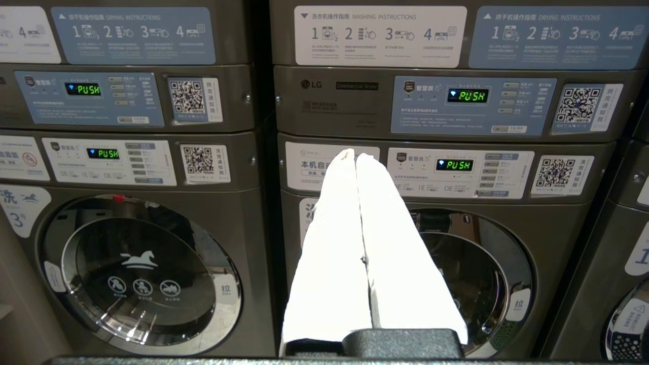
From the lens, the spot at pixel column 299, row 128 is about 25.8 in away.
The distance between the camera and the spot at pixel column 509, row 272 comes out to 30.5 in.
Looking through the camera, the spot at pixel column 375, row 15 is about 21.7 in away.
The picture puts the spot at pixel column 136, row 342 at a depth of 38.2 in.
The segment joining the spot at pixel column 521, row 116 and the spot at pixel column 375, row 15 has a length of 12.6 in.
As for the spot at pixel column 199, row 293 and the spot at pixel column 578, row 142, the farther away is the spot at pixel column 199, row 293.
